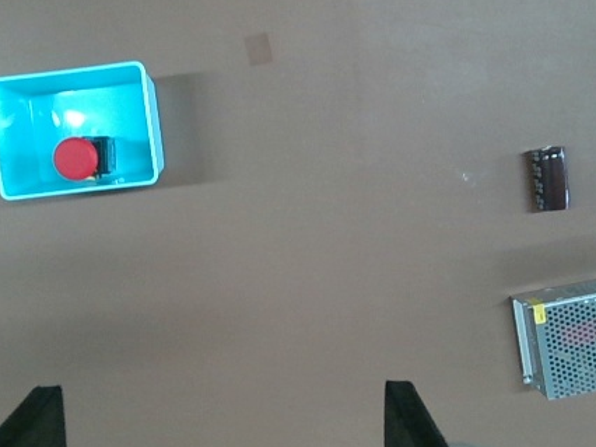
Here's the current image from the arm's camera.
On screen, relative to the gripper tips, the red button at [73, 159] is higher.
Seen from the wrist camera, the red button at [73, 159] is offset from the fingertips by 15.6 cm to the left.
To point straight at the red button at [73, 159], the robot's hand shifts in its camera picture up.
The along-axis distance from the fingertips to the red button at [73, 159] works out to 31.7 cm.
